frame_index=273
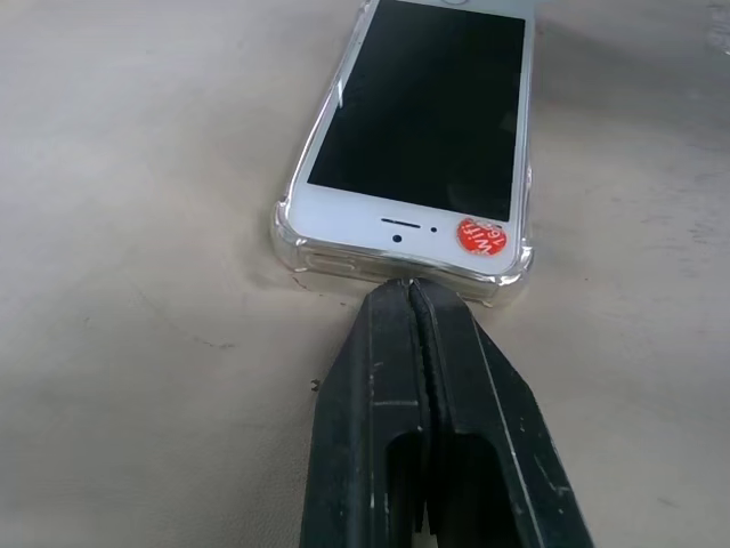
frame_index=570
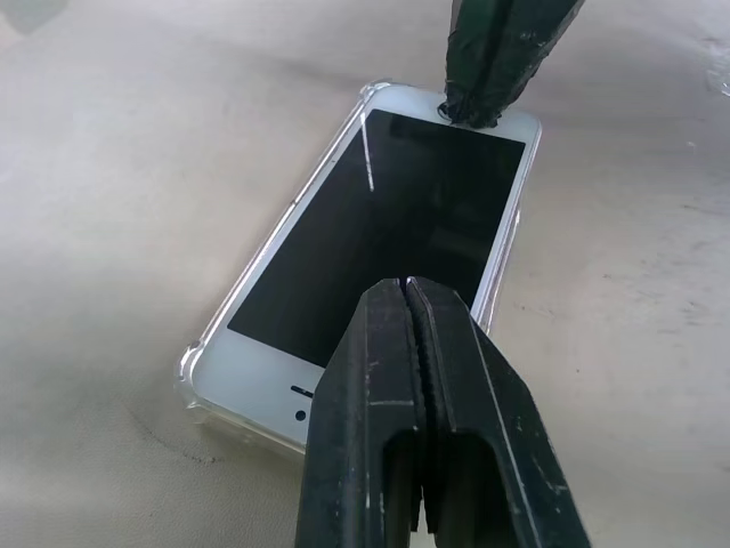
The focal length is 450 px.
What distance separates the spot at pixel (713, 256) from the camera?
133 millimetres
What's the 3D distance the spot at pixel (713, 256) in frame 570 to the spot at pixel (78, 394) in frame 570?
180 millimetres
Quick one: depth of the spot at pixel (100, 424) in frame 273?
89 millimetres
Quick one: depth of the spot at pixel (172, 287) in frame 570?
125 millimetres
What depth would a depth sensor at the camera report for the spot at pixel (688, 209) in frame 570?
142 millimetres
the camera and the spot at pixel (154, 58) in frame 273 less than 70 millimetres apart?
Nope
